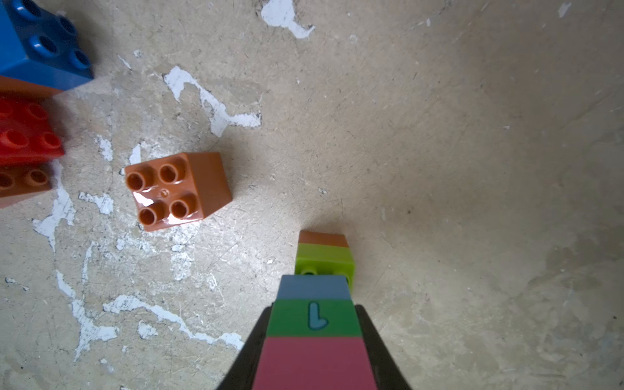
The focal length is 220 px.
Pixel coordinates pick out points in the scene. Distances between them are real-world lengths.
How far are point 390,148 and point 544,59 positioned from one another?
0.338 ft

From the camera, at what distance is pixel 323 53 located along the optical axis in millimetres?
131

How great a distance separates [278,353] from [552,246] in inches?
7.89

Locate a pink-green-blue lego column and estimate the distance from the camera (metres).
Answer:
(314, 358), 0.064 metres

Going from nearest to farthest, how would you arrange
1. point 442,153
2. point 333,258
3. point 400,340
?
point 333,258 → point 442,153 → point 400,340

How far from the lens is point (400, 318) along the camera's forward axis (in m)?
0.163

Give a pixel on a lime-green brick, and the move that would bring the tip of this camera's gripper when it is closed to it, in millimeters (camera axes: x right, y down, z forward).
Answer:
(325, 261), offset (7, -18, 19)

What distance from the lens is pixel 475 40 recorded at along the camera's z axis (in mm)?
130

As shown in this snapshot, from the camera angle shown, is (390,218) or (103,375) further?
(103,375)

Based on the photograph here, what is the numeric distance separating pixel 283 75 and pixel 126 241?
0.493 feet

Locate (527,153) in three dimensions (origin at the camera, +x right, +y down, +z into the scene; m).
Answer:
(0.141, -0.025, 0.142)

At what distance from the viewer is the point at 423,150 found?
141mm

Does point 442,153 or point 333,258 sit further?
point 442,153

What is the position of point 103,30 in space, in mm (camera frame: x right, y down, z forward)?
(-122, -90, 128)

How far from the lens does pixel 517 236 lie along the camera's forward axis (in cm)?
15.2

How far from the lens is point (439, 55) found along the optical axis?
13.2cm

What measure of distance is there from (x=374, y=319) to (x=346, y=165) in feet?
0.360

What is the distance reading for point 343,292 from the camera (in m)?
0.094

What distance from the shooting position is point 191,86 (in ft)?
0.440
